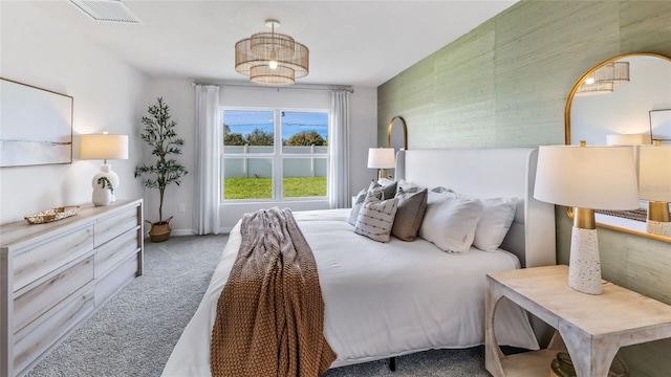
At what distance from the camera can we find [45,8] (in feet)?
7.96

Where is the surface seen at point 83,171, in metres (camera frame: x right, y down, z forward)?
(-2.62, -0.18, 3.06)

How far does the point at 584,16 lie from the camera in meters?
1.83

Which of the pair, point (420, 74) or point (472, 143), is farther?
point (420, 74)

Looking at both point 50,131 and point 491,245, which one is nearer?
point 491,245

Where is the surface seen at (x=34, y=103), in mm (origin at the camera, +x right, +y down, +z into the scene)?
(-2426, -688, 2367)

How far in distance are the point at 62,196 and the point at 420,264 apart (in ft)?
10.7

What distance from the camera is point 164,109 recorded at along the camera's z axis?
4418mm

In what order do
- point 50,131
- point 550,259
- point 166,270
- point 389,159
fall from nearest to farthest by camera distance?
point 550,259, point 50,131, point 166,270, point 389,159

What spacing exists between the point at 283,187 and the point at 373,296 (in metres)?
3.77

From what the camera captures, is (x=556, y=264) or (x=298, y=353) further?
(x=556, y=264)

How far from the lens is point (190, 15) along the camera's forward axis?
2.57m

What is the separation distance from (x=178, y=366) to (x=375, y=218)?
1563 millimetres

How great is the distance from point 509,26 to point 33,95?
3884mm

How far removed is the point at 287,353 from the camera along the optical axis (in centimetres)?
142

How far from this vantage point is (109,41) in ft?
10.3

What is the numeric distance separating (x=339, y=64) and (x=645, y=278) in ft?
11.6

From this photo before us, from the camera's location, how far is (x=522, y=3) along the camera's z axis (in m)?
2.27

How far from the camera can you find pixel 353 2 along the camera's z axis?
2.36 m

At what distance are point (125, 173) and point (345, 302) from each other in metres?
3.82

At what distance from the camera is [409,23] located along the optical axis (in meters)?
2.72

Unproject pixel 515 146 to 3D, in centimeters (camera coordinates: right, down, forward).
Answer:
(147, -35, 240)

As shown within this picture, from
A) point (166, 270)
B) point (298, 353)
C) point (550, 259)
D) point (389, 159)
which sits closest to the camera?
point (298, 353)
